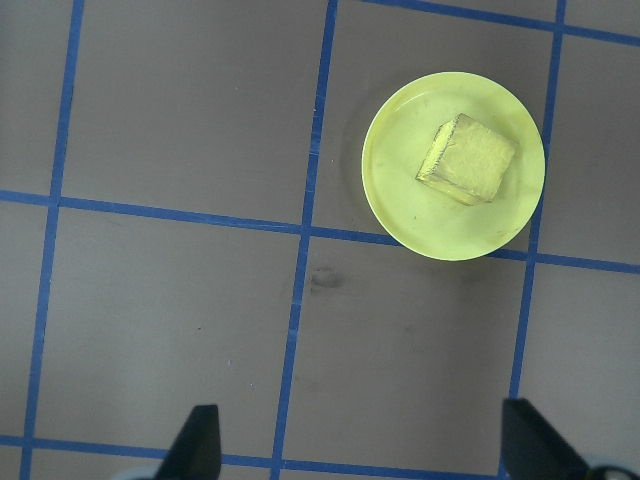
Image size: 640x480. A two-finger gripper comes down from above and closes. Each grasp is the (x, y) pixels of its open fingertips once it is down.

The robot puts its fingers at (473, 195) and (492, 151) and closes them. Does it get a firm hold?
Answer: No

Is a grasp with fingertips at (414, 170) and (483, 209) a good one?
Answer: Yes

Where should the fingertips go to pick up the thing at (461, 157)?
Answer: [[442, 205], [482, 120]]

